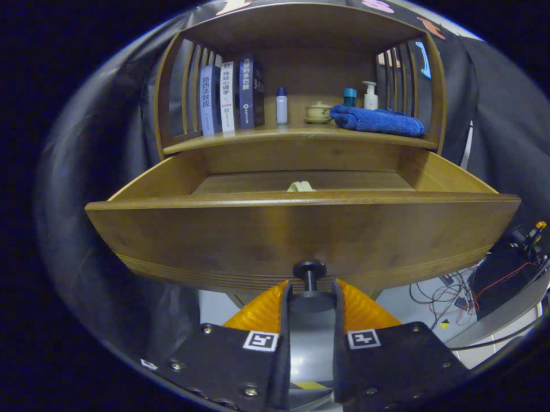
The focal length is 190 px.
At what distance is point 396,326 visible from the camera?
55 millimetres

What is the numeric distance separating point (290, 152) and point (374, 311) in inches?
15.45

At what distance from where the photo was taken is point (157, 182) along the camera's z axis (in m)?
0.26

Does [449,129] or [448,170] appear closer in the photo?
[448,170]

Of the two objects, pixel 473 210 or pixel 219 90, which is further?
pixel 219 90

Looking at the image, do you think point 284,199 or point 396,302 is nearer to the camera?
point 284,199

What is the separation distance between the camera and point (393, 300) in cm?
54.8

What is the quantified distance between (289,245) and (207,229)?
2.47 inches

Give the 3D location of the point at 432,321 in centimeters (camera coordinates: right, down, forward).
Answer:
(59.0, 53.4, 39.3)

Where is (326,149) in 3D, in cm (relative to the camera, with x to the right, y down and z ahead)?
(11.0, -14.8, 39.4)

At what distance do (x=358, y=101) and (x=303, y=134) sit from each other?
428mm

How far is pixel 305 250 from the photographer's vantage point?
13.3 centimetres

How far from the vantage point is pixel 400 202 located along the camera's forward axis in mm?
103

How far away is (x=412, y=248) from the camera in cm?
12.1

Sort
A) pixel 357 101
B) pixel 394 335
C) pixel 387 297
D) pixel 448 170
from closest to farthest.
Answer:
1. pixel 394 335
2. pixel 448 170
3. pixel 357 101
4. pixel 387 297

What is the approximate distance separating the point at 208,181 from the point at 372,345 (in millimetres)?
465

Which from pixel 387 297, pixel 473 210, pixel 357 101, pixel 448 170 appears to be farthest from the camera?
pixel 387 297

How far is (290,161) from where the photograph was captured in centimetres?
42.7

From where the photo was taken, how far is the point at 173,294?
54.9 cm

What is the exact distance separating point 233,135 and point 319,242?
286mm

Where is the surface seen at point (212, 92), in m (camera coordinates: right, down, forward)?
(-0.182, -0.332, 0.381)

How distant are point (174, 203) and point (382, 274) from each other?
0.19m

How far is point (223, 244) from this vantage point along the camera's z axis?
14.1 cm
